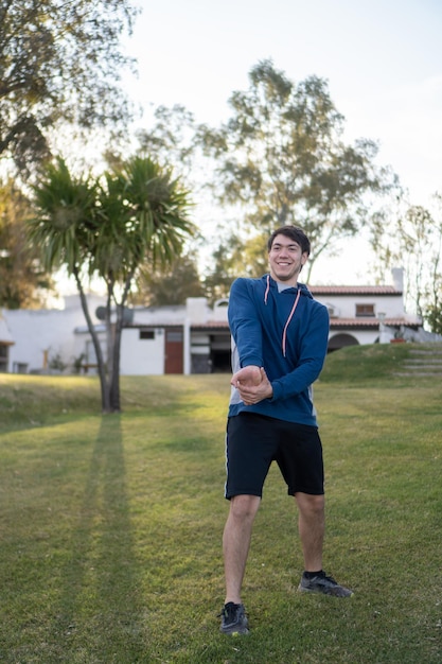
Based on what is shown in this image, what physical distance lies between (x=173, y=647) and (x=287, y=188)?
31.9m

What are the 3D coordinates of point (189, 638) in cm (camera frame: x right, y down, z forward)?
(-15, 147, 354)

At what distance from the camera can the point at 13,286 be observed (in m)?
36.2

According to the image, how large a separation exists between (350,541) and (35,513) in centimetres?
270

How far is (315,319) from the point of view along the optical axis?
3889 millimetres

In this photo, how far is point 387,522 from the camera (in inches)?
205

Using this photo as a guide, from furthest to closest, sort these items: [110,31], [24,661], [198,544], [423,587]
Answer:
[110,31], [198,544], [423,587], [24,661]

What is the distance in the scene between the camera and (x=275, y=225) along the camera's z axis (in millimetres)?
34562

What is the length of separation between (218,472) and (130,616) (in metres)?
3.63

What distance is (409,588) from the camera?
158 inches

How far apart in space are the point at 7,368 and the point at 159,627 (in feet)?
101

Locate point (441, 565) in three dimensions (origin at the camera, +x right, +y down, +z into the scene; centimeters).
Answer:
(128, 136, 429)

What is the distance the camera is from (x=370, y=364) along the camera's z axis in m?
19.1

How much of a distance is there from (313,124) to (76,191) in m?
21.5

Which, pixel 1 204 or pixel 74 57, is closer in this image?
pixel 74 57

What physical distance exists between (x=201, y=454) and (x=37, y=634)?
4.96 meters

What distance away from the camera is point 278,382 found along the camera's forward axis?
3.61m

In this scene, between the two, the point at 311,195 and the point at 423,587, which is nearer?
the point at 423,587

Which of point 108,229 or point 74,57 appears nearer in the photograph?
point 74,57

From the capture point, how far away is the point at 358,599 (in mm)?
3902

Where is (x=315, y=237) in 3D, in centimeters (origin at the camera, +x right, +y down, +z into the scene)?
(447, -450, 3497)

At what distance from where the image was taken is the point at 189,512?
19.7 feet

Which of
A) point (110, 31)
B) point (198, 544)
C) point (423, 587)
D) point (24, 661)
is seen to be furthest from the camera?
point (110, 31)
